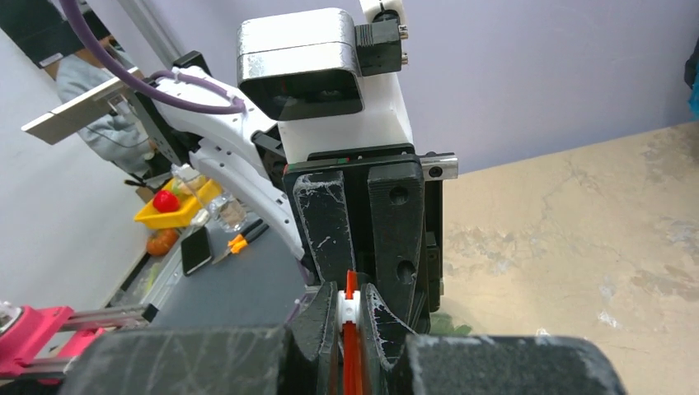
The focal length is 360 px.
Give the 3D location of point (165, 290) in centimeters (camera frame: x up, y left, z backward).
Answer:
(-19.6, 41.9, -78.3)

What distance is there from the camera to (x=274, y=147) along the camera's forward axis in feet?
0.98

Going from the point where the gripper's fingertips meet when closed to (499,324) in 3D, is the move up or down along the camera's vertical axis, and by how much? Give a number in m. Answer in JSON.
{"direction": "down", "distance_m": 0.114}

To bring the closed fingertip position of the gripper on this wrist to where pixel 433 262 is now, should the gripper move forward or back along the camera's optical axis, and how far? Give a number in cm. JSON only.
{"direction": "forward", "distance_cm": 5.7}

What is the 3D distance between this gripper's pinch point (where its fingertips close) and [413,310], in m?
0.05

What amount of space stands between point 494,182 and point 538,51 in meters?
0.22

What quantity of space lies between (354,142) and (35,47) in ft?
3.71

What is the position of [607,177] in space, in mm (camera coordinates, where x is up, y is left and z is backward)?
(37, -381, -535)

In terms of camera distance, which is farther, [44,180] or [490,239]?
[44,180]

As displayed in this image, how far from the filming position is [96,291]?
90.53 inches

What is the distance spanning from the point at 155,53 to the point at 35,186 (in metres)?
2.14

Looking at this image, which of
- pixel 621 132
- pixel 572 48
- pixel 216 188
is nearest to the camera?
pixel 572 48

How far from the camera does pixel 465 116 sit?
0.64m

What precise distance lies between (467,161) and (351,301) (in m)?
0.61

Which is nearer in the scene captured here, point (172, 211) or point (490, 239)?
point (490, 239)

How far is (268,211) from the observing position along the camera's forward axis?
1.486ft

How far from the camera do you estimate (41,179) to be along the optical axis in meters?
2.12

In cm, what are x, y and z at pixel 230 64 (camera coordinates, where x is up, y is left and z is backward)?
(24.4, 22.2, -63.2)

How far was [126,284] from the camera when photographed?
2.48m

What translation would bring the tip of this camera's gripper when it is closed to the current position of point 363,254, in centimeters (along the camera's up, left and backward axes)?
(1.2, -0.6, -1.4)

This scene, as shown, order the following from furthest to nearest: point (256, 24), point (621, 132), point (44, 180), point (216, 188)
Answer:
1. point (44, 180)
2. point (216, 188)
3. point (621, 132)
4. point (256, 24)

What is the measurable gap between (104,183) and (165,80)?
2.55m

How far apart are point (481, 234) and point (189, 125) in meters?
0.43

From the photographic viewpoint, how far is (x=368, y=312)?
10.3 cm

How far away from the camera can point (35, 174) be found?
2099mm

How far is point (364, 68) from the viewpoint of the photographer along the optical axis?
0.433 ft

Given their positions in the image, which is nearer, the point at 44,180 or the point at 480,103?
the point at 480,103
